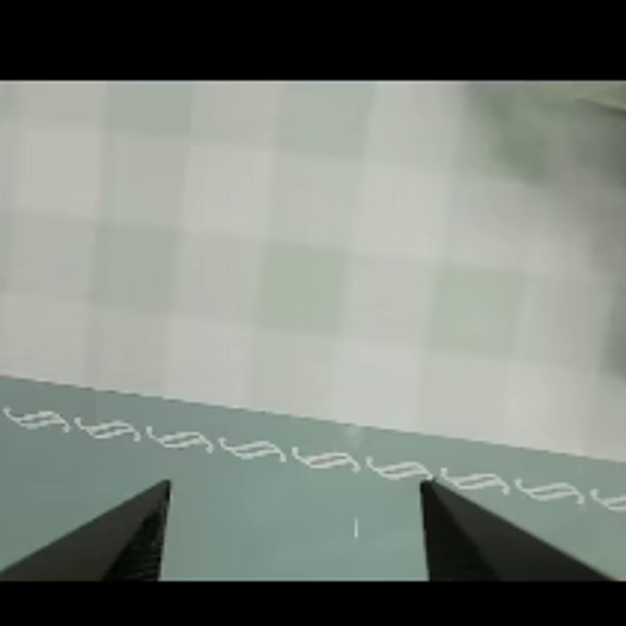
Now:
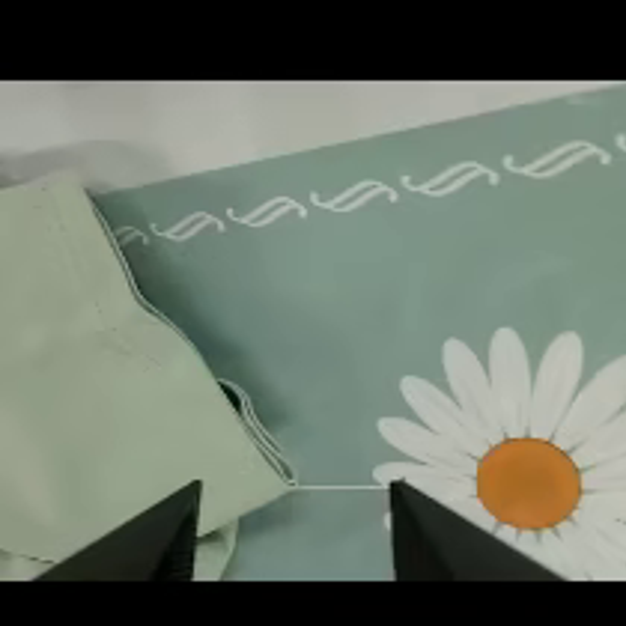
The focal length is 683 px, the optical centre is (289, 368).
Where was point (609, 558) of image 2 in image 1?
out of view
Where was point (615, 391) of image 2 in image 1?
out of view
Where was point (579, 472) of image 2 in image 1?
out of view
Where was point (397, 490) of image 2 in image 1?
on the gripper
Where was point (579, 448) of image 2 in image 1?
out of view
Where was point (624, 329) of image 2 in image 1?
out of view
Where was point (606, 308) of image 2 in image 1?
out of view
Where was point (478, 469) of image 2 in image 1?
out of view
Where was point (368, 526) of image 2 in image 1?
out of view
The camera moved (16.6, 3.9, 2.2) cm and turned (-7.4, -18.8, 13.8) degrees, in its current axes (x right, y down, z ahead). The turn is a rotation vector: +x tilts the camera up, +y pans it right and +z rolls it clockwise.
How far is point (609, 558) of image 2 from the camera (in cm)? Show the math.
In image 1: out of view, so can't triangulate
Depth ≈ 26.3 cm
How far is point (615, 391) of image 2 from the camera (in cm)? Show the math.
In image 1: out of view, so can't triangulate
Depth ≈ 24.6 cm
